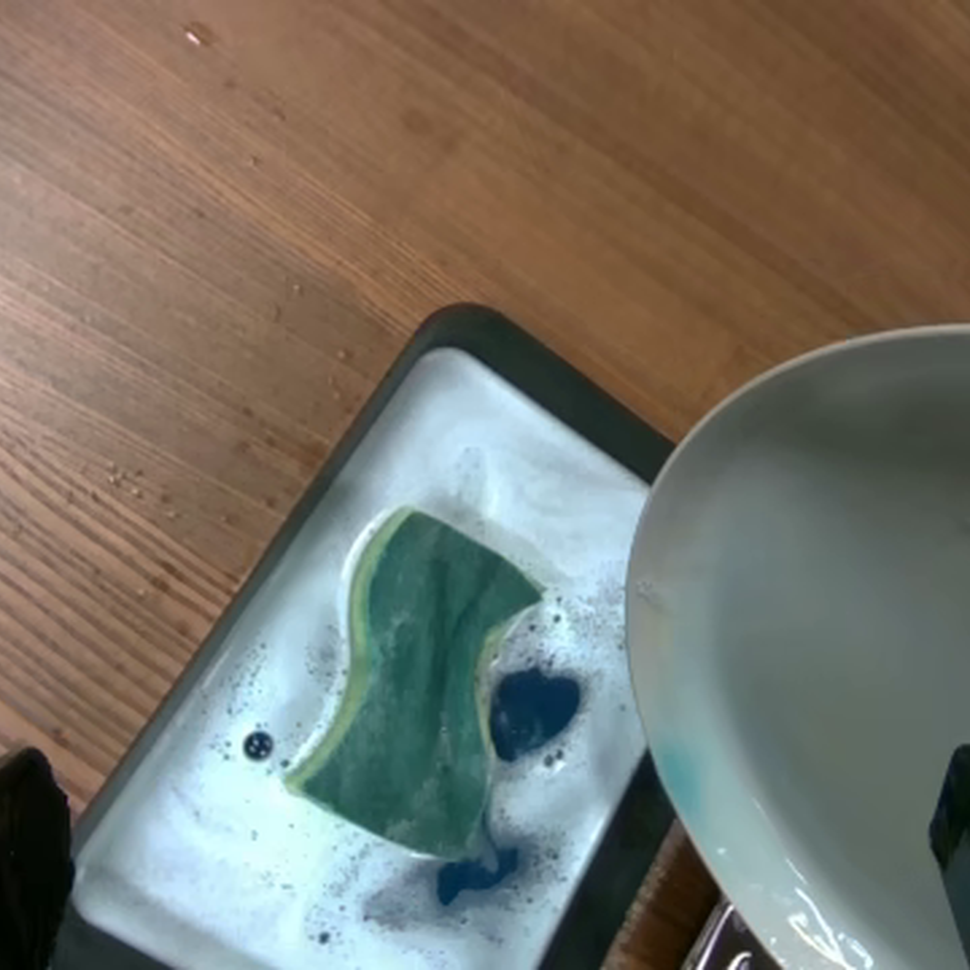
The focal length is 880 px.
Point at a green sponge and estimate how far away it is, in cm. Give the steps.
Location: (397, 766)
Edges: (374, 831), (470, 539)
Apparent size = sqrt((470 - 374)**2 + (831 - 539)**2) = 307 px
Actual size ~ 11.8 cm
Distance = focal length * actual size / apparent size = 880 * 11.8 / 307 = 33.8 cm
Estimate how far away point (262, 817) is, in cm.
32.1
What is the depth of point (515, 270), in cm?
39.4
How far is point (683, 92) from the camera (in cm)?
43.9
